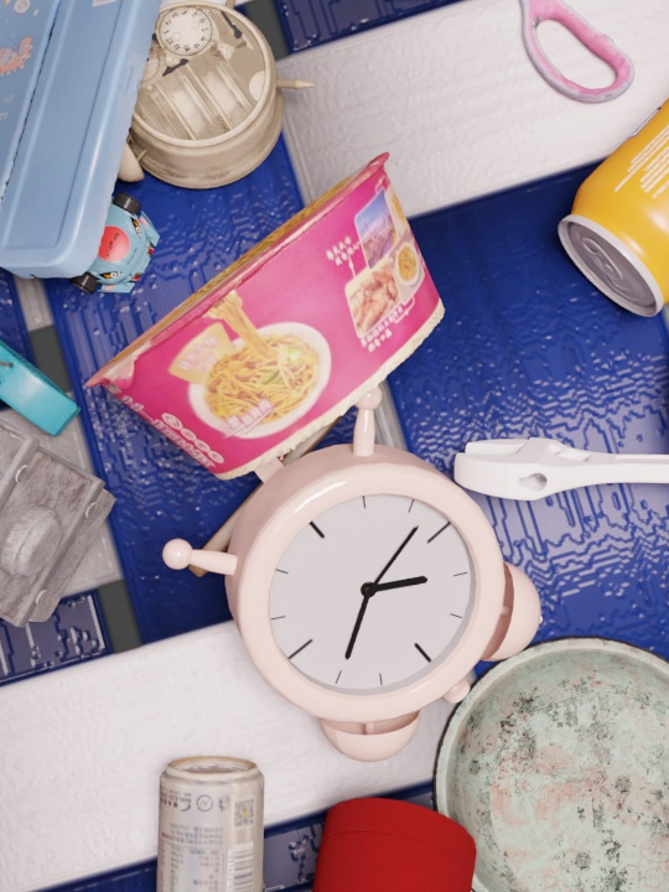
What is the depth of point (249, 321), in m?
0.51
